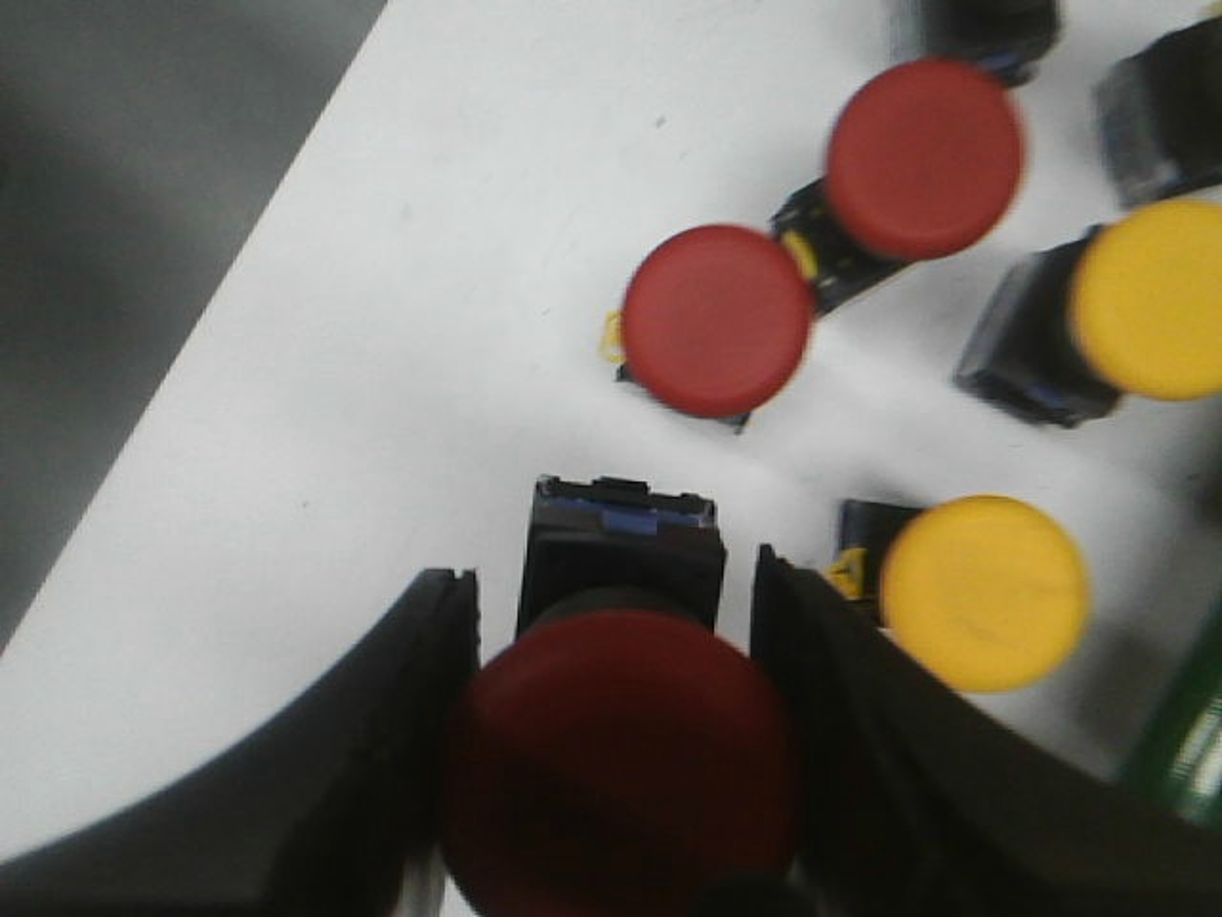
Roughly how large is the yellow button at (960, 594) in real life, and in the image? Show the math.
True span ≈ 3.9 cm
Edge pixels: (881, 594), (1087, 594)
Apparent span = 1087 - 881 = 206 px
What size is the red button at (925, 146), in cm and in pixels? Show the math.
True span ≈ 3.8 cm
Edge pixels: (925, 60), (925, 258)
Apparent span = 258 - 60 = 198 px
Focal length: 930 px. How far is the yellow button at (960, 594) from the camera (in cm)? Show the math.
Distance from the camera = focal length * true span / apparent span = 930 * 3.9 / 206 = 17.6 cm
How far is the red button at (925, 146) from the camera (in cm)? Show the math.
Distance from the camera = focal length * true span / apparent span = 930 * 3.8 / 198 = 17.8 cm
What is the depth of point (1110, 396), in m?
0.213
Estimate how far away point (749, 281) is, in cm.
18.5
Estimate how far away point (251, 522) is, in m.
0.262
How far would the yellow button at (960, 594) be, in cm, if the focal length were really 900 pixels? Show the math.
Distance from the camera = focal length * true span / apparent span = 900 * 3.9 / 206 = 17.0 cm
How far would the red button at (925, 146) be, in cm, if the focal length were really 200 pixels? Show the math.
Distance from the camera = focal length * true span / apparent span = 200 * 3.8 / 198 = 3.8 cm
